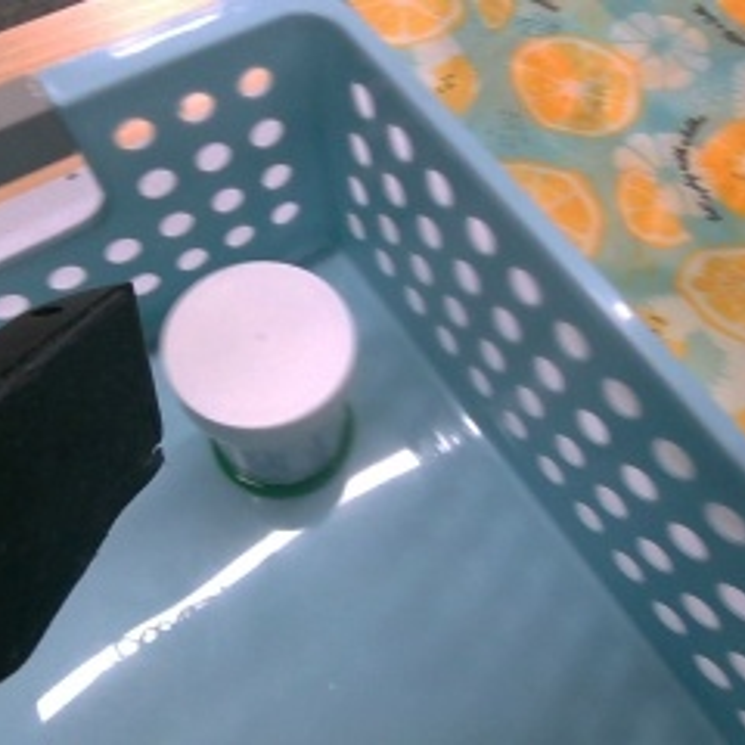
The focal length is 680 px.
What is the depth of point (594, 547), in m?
0.174
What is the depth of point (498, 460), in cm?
19.4
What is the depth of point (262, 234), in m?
0.198
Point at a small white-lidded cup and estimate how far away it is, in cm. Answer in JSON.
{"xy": [259, 374], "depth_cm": 14.0}
